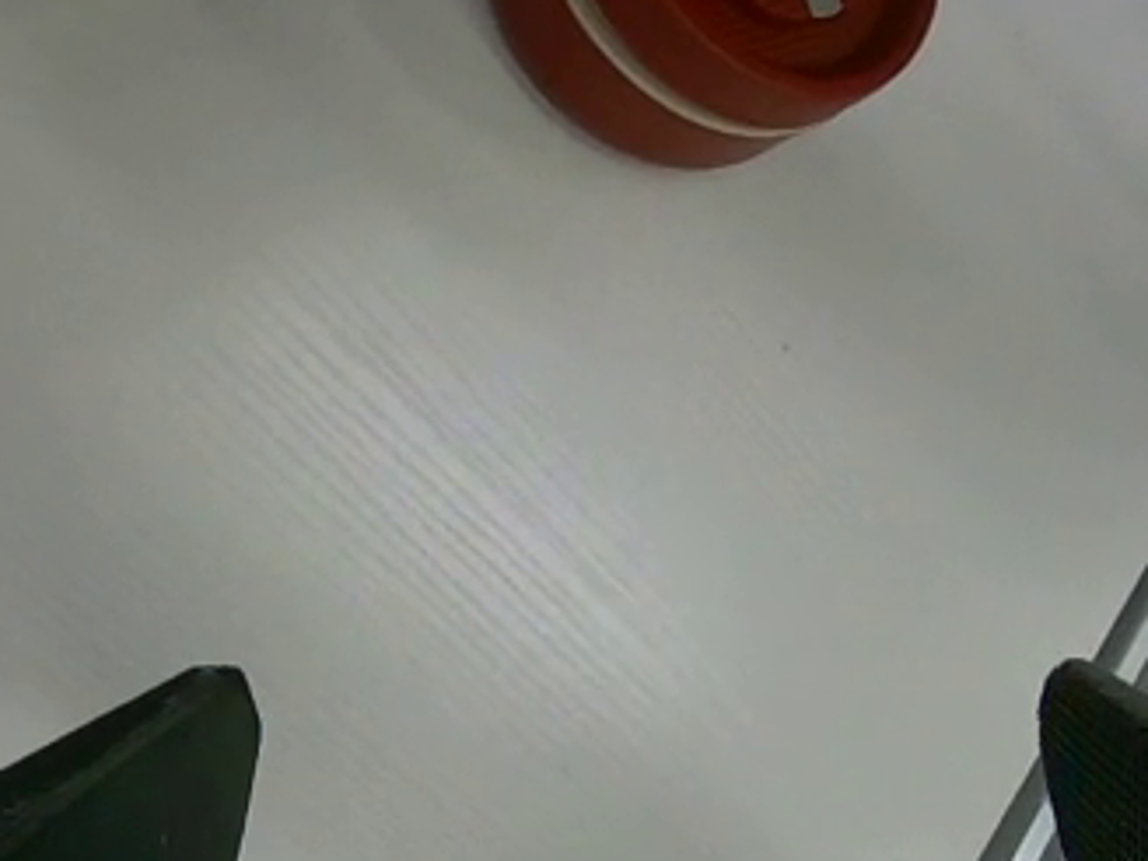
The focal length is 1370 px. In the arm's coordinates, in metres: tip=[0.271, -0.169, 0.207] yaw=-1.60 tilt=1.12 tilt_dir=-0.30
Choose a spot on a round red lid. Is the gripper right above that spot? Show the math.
Round red lid: pixel (775, 12)
Going straight down, the gripper lands at: (243, 740)
Error right in the image ≈ 0.109 m
Error up in the image ≈ 0.181 m
Image right, in the arm's axes = (cos(yaw), sin(yaw)) = (cos(-1.60), sin(-1.60)) = (-0.029, -1.000)
Image up, in the arm's axes = (-sin(yaw), cos(yaw)) = (1.000, -0.029)
Move = error right × image right + error up × image up = 0.109 × (-0.029, -1.000) + 0.181 × (1.000, -0.029) = (0.178, -0.114) m
New position = tip + move = (0.271, -0.169) + (0.178, -0.114) = (0.449, -0.283) m
Distance to move = √(0.178² + (-0.114)²) = 0.211 m
Lined up (within 0.02 m)? 0.211 ≥ 0.02, so no
